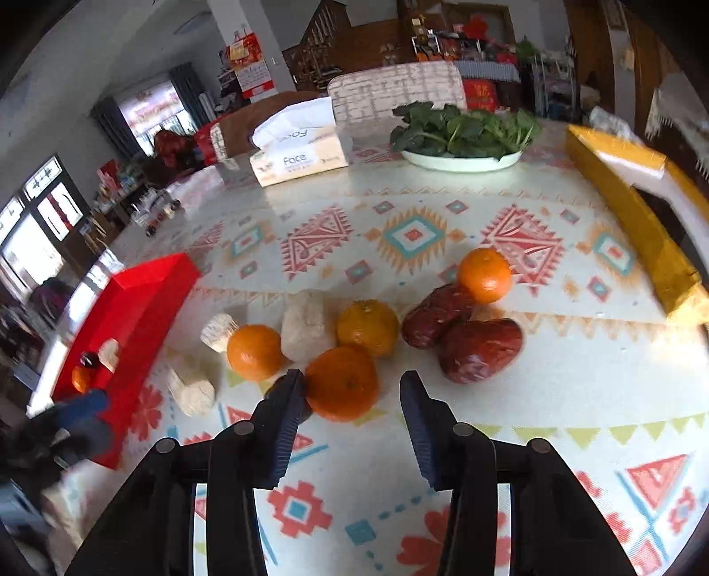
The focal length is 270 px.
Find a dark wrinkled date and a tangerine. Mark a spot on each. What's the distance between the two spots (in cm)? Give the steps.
Dark wrinkled date: at (473, 351), depth ≈ 11.4 cm
Tangerine: at (340, 379), depth ≈ 11.6 cm
Difference in the image plane ≈ 6.2 cm
Depth difference = 11.6 − 11.4 = 0.2 cm
Total distance = √(difference in the image plane² + depth difference²) = √(6.2² + 0.2²) = 6.2 cm
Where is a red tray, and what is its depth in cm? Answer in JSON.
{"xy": [136, 309], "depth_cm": 27.7}
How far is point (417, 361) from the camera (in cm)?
14.7
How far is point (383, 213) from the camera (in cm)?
24.6
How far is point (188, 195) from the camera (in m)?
0.56
